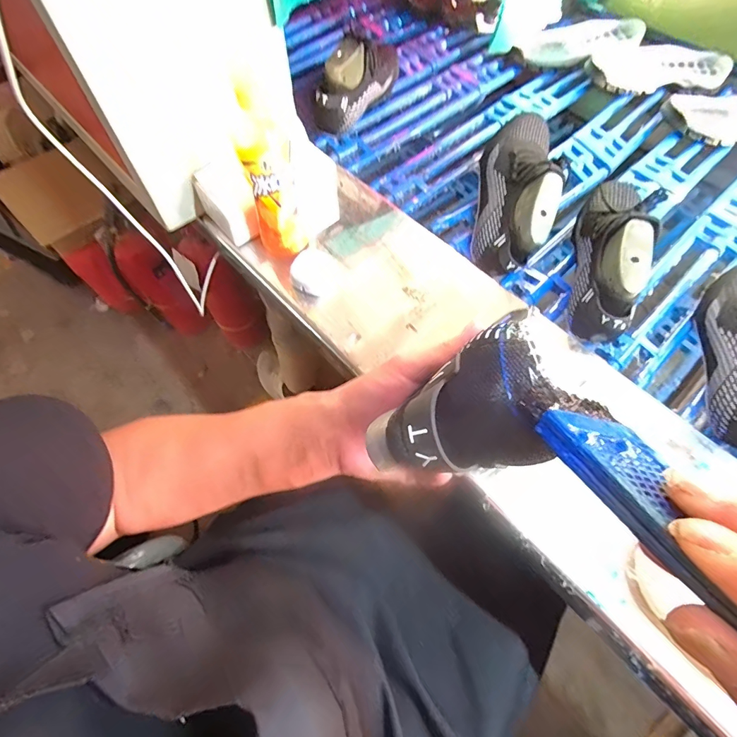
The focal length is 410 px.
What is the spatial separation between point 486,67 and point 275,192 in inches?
27.75

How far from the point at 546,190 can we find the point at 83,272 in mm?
1351

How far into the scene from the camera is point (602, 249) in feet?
1.698

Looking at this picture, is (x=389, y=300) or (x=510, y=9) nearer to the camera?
(x=389, y=300)

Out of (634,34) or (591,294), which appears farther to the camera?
(634,34)

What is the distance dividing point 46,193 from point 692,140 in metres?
1.591

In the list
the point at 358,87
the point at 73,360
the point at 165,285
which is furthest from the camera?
the point at 73,360

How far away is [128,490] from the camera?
338mm

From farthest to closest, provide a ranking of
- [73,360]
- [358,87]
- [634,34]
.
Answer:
[73,360]
[634,34]
[358,87]

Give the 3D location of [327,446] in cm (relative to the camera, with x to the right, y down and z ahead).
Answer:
(-3.1, 6.0, 31.5)

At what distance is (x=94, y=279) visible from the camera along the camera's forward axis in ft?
4.273

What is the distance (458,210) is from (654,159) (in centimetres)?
40.4

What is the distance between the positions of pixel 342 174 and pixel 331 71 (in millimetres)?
157

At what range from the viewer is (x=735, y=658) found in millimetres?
107

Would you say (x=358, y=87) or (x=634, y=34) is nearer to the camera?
(x=358, y=87)

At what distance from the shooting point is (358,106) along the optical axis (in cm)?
72.8

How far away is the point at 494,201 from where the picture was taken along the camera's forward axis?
59.3 centimetres

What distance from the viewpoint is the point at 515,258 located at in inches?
22.02

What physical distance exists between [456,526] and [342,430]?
1.441 ft

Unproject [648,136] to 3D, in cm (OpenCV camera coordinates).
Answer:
(54.4, -45.0, 79.4)

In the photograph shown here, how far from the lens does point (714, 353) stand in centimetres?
50.8

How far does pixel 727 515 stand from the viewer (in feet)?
0.401

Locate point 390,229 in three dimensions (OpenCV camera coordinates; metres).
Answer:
(0.032, -0.203, 0.594)
